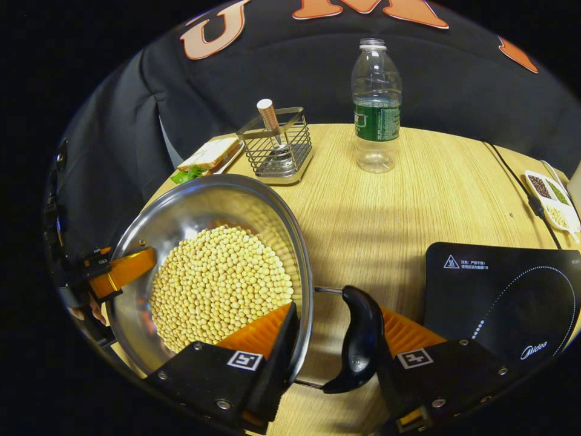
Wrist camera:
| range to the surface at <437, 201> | 7 in |
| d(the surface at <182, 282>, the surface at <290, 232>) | 7 in |
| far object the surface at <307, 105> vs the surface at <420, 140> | the surface at <307, 105> |
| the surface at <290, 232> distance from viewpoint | 5 in |
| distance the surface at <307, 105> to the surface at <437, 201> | 16 in |
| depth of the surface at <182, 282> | 8 in |
